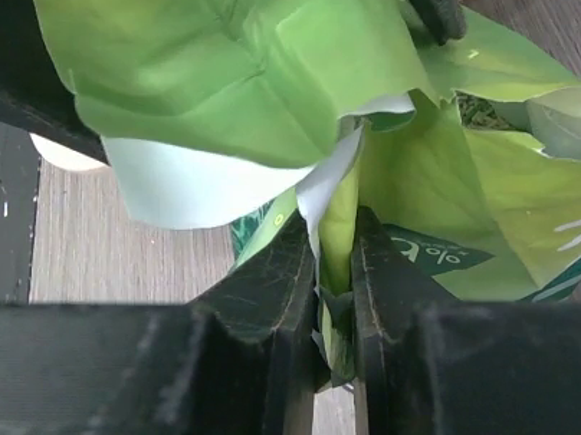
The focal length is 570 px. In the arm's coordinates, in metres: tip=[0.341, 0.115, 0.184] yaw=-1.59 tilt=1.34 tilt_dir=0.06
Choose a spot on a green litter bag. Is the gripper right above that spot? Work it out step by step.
Green litter bag: pixel (219, 15)
Spot straight below the gripper: (333, 218)
Gap right in the image ~ -0.002 m
Gap up in the image ~ 0.021 m
Image right, in the arm's axes = (cos(yaw), sin(yaw)) = (cos(-1.59), sin(-1.59)) = (-0.019, -1.000)
Image up, in the arm's axes = (-sin(yaw), cos(yaw)) = (1.000, -0.019)
Move = gap right * image right + gap up * image up = -0.002 * (-0.019, -1.000) + 0.021 * (1.000, -0.019) = (0.021, 0.002) m
Goal = tip + move = (0.341, 0.115) + (0.021, 0.002) = (0.362, 0.117) m
Length of the move = sqrt(0.021**2 + 0.002**2) = 0.021 m
Lined up (within 0.02 m)? 0.021 >= 0.02, so no
